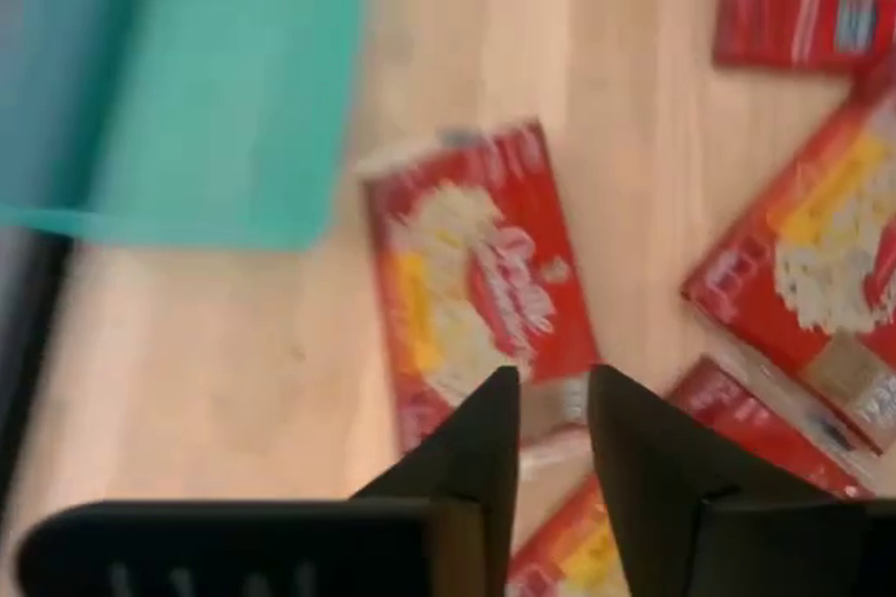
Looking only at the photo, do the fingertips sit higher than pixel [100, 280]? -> No.
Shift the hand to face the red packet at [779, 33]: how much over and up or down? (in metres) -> 0.120 m to the right; 0.090 m up.
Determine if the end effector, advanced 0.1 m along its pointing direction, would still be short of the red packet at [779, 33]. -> Yes.
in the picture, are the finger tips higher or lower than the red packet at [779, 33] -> Lower.
